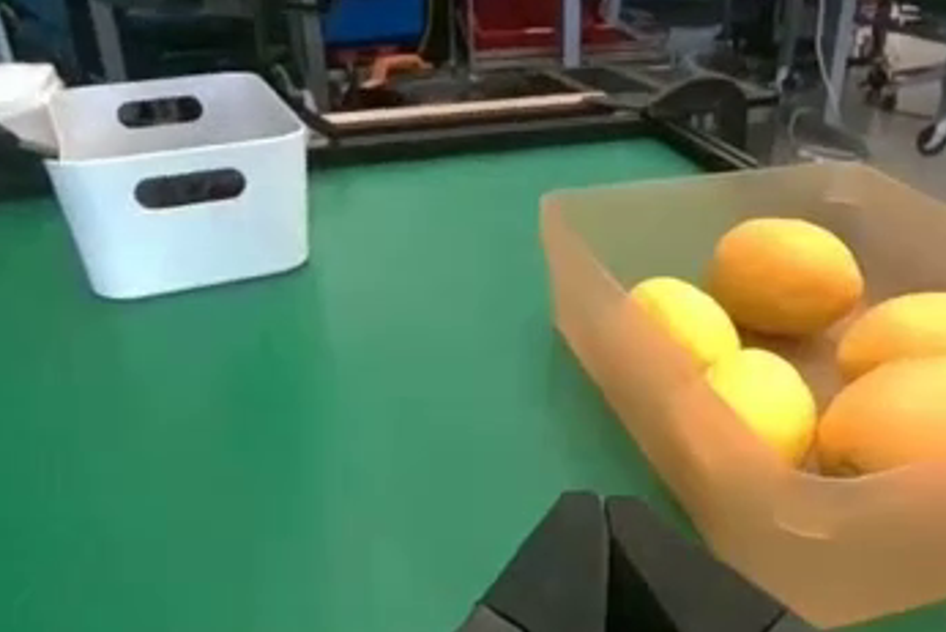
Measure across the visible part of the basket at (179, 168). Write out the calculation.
True size ≈ 12.7 cm
Edges: (59, 197), (303, 173)
Size in pixels = √((303 - 59)² + (197 - 173)²) = 245 px
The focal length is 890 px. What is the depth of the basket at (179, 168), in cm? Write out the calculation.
Depth = focal length · true size / size in pixels = 890 · 12.7 / 245 = 46.1 cm
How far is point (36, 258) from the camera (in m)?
0.55
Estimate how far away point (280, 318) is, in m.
0.47
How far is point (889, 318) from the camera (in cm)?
35.8
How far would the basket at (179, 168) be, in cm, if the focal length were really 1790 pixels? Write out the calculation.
Depth = focal length · true size / size in pixels = 1790 · 12.7 / 245 = 92.8 cm
